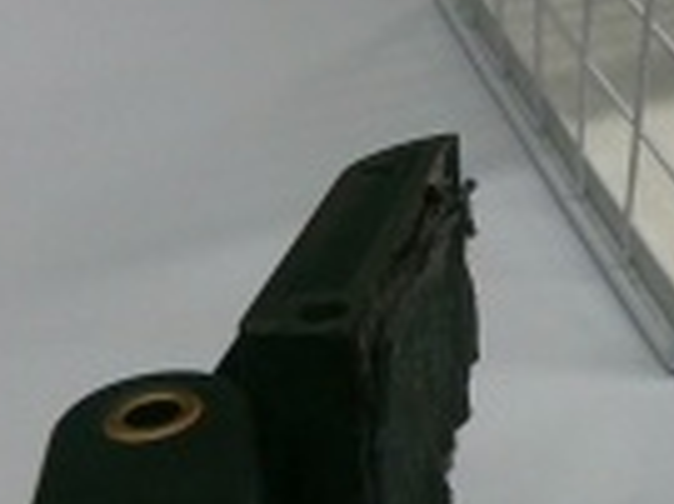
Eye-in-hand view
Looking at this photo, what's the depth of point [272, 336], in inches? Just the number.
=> 3.1
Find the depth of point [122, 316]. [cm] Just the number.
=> 26.1
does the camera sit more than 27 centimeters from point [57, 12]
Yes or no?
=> yes
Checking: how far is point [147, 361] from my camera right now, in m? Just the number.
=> 0.251
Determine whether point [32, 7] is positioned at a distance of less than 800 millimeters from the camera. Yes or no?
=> yes
